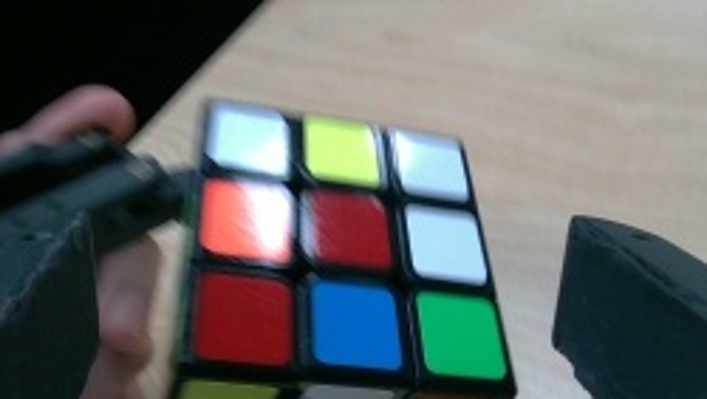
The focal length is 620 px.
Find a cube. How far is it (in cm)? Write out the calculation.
Pixel: (335, 270)
Opposite edges: (184, 270), (498, 312)
Size in the image = √((498 - 184)² + (312 - 270)²) = 317 px
Physical size ≈ 6.0 cm
Distance from the camera = focal length × physical size / size in the image = 620 × 6.0 / 317 = 11.7 cm
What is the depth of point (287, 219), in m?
0.123
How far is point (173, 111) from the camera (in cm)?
47.0
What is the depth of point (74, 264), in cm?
8.8
